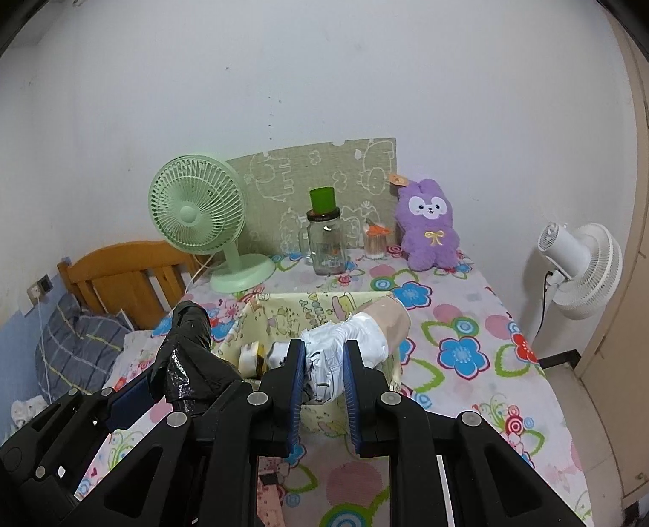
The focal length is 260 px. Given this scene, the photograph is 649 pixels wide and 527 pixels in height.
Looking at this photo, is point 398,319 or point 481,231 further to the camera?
point 481,231

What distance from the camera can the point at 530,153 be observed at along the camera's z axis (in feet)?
1.71

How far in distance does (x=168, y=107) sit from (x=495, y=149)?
2.932 ft

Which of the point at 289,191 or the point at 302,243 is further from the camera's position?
the point at 302,243

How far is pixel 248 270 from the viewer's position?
616mm

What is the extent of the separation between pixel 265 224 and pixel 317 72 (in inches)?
16.79

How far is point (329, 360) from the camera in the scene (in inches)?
4.45

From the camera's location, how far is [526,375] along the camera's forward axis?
26.1 cm

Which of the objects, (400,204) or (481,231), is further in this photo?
(481,231)

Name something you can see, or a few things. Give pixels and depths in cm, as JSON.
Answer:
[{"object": "yellow bin", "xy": [321, 306], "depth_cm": 34.6}]

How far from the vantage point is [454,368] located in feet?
1.01

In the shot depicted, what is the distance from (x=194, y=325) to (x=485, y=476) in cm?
15.2

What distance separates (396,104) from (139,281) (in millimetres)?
989

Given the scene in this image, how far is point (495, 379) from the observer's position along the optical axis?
0.898ft

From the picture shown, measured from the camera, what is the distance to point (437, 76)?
0.48m

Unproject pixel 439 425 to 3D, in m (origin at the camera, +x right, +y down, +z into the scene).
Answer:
(0.037, 0.050, 0.065)

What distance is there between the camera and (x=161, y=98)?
20.91 inches

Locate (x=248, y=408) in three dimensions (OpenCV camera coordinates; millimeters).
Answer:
(-23, 44, 69)
